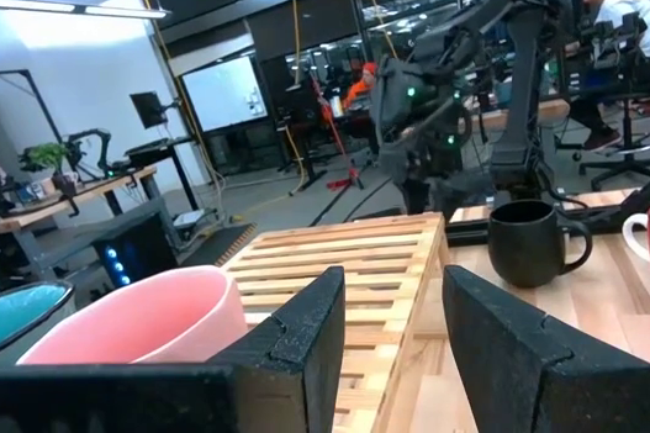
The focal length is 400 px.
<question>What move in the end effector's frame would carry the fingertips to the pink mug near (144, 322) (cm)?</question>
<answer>12.5 centimetres left, 7.3 centimetres down, 8.4 centimetres forward.</answer>
